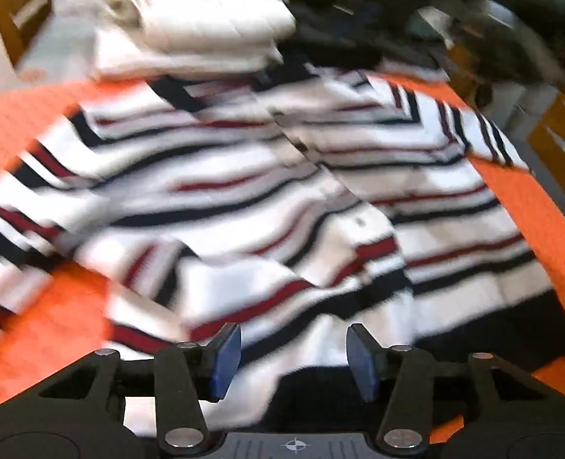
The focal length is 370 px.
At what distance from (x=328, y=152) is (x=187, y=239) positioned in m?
0.20

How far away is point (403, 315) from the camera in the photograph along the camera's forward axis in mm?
288

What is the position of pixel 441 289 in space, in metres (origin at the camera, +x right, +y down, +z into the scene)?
(0.146, 0.055, 0.320)

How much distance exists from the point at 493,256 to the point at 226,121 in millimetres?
338

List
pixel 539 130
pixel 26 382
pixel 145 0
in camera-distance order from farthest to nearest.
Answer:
pixel 539 130, pixel 145 0, pixel 26 382

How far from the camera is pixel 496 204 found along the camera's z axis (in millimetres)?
415

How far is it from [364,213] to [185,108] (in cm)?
23.9

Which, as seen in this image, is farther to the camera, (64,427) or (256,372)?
(256,372)

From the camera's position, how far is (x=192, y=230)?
0.31 metres

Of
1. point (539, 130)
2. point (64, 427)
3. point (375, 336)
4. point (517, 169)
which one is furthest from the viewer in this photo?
point (539, 130)

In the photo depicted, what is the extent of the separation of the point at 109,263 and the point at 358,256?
20.3 cm

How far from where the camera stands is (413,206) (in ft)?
1.27

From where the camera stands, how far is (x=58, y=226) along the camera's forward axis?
0.826ft

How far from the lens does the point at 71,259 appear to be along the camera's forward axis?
0.826 feet

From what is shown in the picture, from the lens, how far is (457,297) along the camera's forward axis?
1.040 ft

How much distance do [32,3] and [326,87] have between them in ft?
2.59

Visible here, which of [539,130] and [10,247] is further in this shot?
[539,130]

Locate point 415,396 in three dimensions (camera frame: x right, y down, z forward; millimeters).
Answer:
(29, 36, 72)

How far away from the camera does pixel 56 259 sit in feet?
0.85

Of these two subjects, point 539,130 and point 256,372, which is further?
point 539,130

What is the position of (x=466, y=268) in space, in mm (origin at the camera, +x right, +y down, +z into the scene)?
(185, 38, 344)

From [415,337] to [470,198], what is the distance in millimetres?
228

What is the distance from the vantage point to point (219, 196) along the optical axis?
1.122 feet
